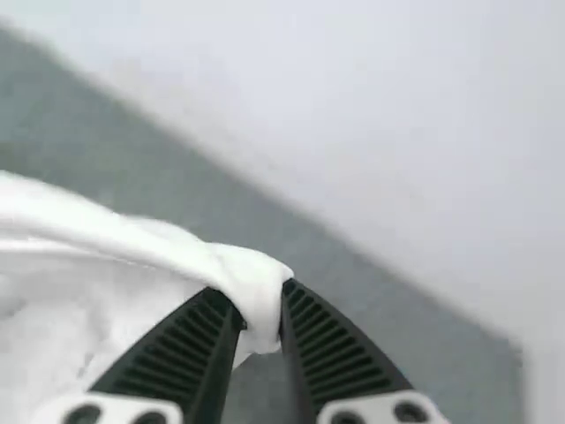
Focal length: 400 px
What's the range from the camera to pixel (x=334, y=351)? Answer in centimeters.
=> 9.5
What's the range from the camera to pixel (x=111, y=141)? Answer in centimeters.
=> 47.3
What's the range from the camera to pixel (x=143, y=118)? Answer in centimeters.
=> 51.1
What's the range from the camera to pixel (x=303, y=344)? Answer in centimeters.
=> 9.7
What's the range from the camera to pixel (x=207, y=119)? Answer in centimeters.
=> 52.5
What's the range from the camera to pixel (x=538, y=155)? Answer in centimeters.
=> 39.0
